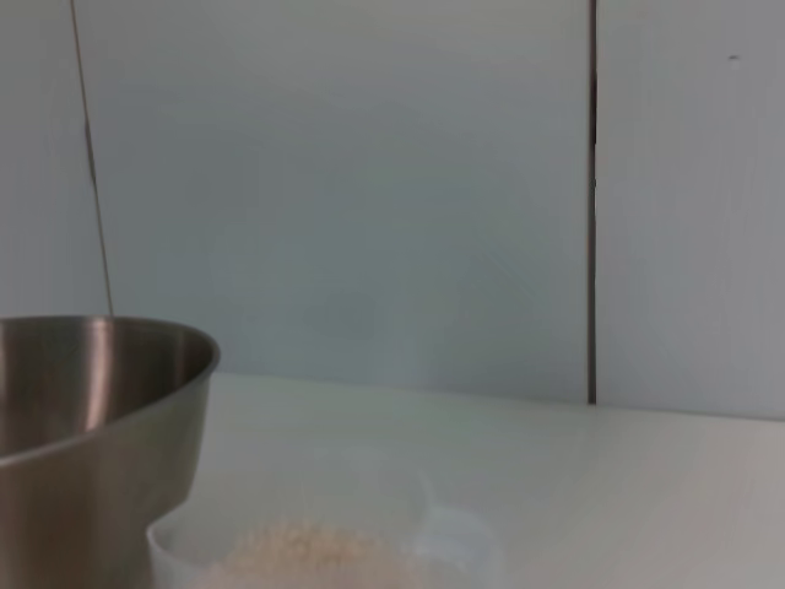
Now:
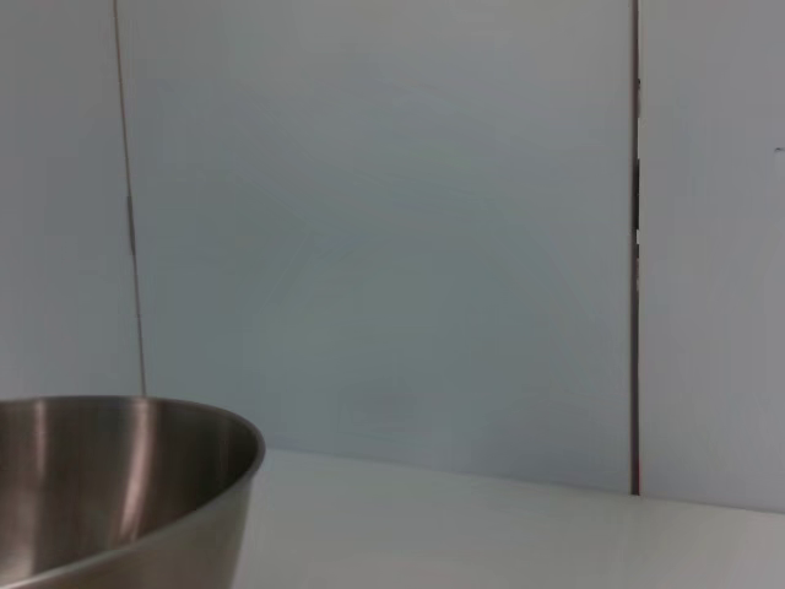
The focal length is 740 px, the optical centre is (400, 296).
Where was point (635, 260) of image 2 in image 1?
[594, 176]
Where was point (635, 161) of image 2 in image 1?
[593, 73]
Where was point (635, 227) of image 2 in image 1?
[593, 142]
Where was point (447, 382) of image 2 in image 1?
[411, 304]
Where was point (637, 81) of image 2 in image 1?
out of view
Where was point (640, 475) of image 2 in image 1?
[598, 387]
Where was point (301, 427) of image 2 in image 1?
[269, 353]
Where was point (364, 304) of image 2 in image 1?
[328, 229]
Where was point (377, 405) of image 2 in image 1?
[343, 329]
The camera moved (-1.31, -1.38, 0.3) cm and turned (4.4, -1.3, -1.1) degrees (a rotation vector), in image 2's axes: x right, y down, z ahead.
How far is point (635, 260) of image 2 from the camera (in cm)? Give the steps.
In image 1: (594, 176)
Lens distortion: small
Corrected for the turn = (594, 176) rotated by (-4.4, 1.3, 1.1) degrees = (612, 237)
Disparity in x = 612 - 635 = -23 px
Pixels from centre = 612 - 400 = 212 px
Depth = (focal length * move right - pixels from centre * move ahead) / disparity = (740 * (-1.31) - 212 * 0.3) / (-23) = (-969.4 - 63.6) / (-23) = -1033 / (-23) = 44.9 cm
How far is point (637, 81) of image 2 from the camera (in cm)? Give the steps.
In image 1: out of view, so can't triangulate
Depth ~ 43.5 cm
